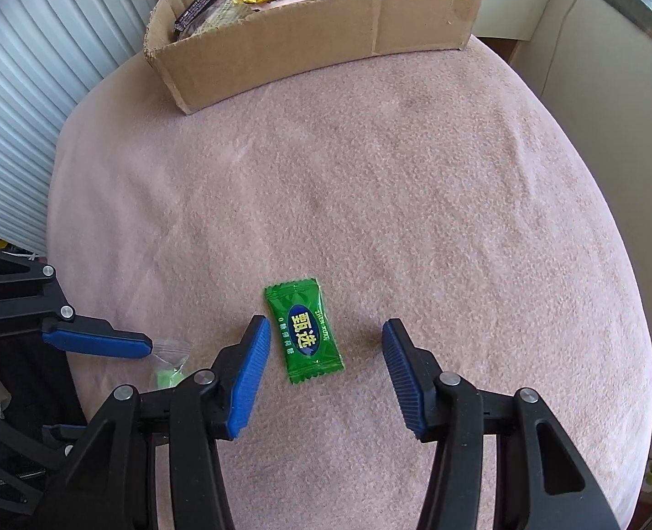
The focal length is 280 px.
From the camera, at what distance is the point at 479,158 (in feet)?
0.484

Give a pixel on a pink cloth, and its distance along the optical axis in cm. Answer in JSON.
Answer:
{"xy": [367, 193], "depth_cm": 14.6}

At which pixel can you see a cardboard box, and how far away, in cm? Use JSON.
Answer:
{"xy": [298, 56], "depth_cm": 15.3}

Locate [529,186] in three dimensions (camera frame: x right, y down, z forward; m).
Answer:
(0.130, -0.049, 0.140)

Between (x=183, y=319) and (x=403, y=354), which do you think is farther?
(x=183, y=319)

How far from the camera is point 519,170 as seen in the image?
142mm

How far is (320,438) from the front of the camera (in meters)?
0.117

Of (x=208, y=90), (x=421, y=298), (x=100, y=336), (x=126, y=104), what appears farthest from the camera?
(x=126, y=104)

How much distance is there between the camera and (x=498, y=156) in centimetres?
14.7

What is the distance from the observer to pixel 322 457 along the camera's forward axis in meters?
0.114

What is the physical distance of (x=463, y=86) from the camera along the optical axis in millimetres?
163

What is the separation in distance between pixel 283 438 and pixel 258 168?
0.478 ft

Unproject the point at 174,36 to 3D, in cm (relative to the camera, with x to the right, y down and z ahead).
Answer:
(-13.2, -19.9, 15.8)

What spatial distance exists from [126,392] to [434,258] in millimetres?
143

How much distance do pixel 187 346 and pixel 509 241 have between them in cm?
18.4

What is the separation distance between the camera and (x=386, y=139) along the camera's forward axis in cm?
15.3

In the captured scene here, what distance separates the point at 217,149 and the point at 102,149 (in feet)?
0.408

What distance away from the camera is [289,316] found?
0.417 ft

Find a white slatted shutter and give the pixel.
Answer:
(24,79)

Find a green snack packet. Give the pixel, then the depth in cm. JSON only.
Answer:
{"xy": [305, 334], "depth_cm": 12.5}

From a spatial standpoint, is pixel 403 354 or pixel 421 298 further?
pixel 421 298
